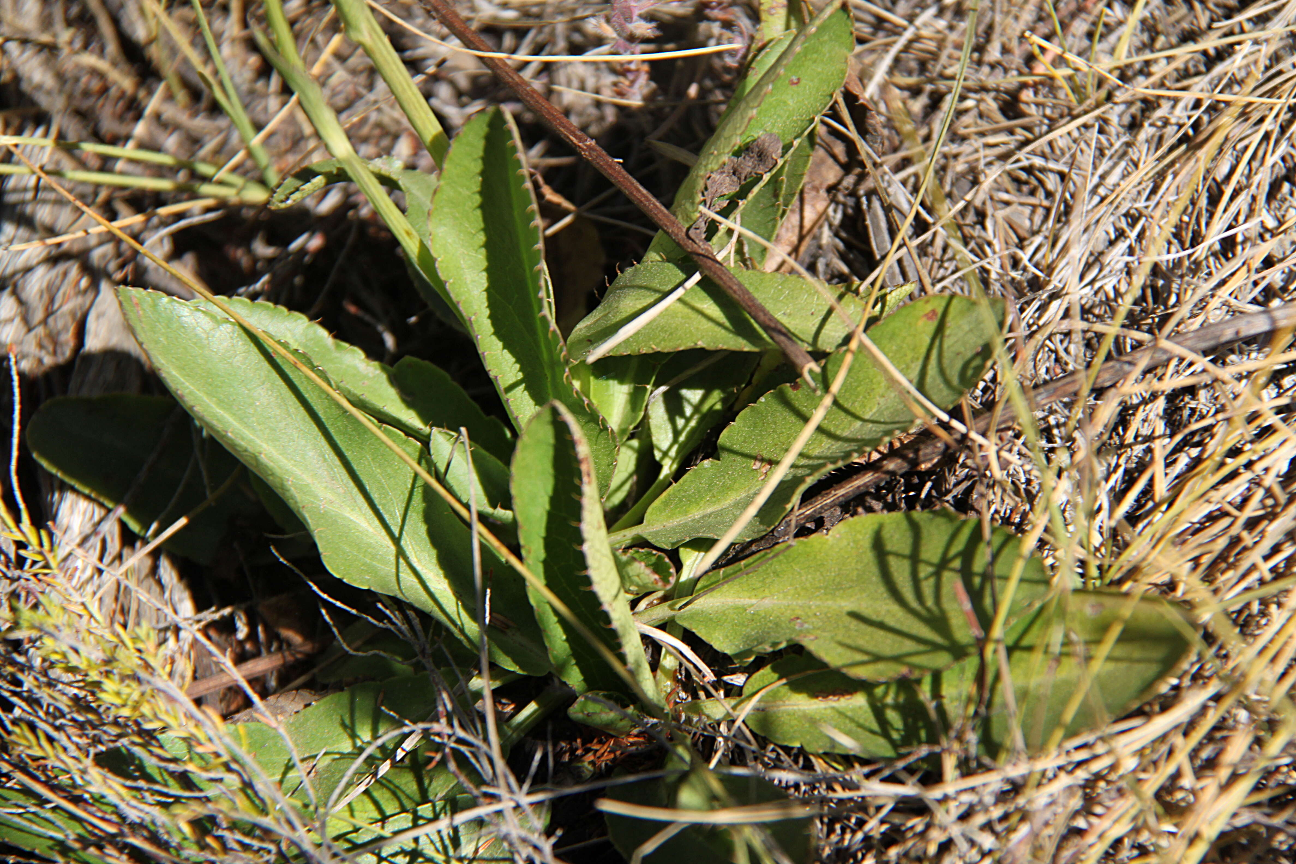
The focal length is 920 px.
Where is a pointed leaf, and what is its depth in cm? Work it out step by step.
Position in the image: (329, 472)
Edges: (123, 289), (543, 666)
Size in pixels = sqrt((543 - 123)^2 + (666 - 289)^2) = 564 px
Real size ≈ 11.6 cm
Distance = focal length * real size / size in pixels = 920 * 11.6 / 564 = 18.9 cm
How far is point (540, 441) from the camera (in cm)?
15.1
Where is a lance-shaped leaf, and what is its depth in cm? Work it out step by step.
Position in the image: (955, 688)
Edges: (695, 715), (1188, 645)
Size in pixels = sqrt((1188 - 695)^2 + (715 - 645)^2) = 498 px
Real size ≈ 8.6 cm
Distance = focal length * real size / size in pixels = 920 * 8.6 / 498 = 15.9 cm
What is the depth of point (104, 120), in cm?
26.1
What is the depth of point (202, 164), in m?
0.253
